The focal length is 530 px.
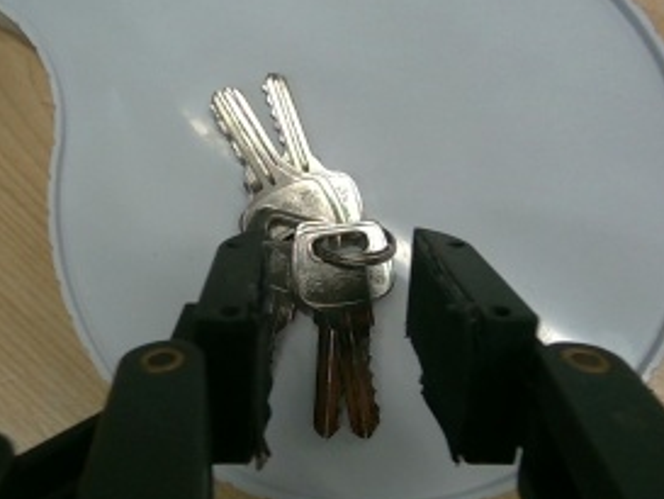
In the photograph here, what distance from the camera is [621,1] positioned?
142 mm

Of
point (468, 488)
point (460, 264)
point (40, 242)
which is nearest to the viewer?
point (460, 264)

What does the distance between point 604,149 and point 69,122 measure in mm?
143

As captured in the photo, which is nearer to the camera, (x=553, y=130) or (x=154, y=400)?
(x=154, y=400)

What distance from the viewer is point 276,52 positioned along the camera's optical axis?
14.6 cm

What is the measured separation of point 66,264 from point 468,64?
120 mm

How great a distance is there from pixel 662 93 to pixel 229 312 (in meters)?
0.127

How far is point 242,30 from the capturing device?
0.148 metres

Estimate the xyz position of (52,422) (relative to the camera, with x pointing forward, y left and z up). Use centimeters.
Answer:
(14.3, 7.9, -4.9)

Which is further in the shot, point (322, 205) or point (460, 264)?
point (322, 205)

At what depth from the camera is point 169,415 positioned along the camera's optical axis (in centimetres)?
5.9

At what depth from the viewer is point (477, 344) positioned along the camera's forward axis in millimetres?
75

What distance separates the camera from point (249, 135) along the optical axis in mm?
141

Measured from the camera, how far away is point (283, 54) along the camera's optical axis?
14.6 centimetres

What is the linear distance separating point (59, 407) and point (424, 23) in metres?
0.147

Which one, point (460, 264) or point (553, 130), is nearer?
point (460, 264)

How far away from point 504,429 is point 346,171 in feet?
0.260

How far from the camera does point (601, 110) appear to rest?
139 millimetres

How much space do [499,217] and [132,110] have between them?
0.103 m

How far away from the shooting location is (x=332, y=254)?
10.9cm

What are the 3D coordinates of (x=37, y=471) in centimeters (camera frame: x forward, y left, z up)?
(5.9, 3.4, -2.6)

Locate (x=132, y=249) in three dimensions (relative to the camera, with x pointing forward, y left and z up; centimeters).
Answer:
(13.7, 5.3, 0.0)

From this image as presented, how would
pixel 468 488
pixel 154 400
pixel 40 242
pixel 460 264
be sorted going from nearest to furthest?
pixel 154 400 < pixel 460 264 < pixel 468 488 < pixel 40 242
